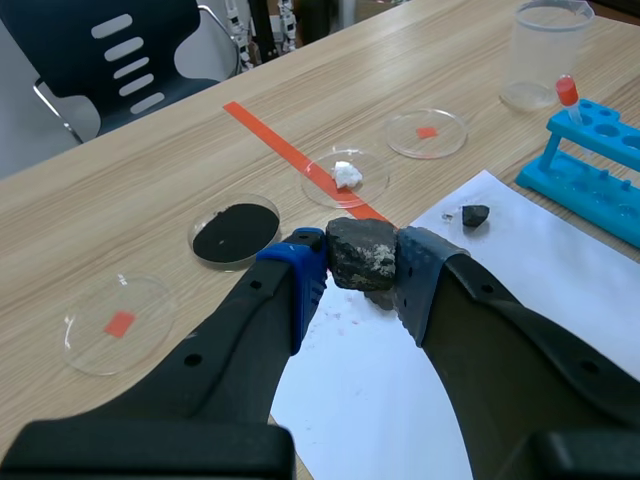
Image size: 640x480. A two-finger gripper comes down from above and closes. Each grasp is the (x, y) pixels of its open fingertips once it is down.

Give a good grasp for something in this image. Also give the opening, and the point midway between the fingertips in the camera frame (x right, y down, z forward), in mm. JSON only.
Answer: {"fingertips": [[324, 179], [372, 175]], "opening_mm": 48, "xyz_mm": [25, -70, 399]}

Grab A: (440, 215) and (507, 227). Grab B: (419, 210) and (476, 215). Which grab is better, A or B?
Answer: A

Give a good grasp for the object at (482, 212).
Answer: [[444, 217], [503, 224]]

